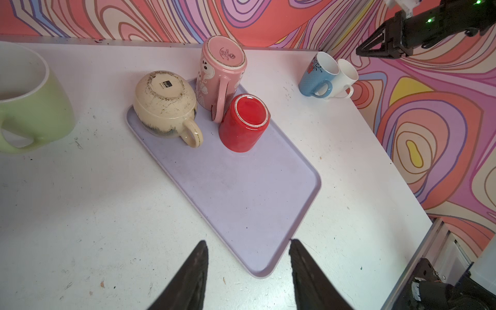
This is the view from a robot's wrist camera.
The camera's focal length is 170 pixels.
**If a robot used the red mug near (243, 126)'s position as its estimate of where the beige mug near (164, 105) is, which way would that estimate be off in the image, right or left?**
right

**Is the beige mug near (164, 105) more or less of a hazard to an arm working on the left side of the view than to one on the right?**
more

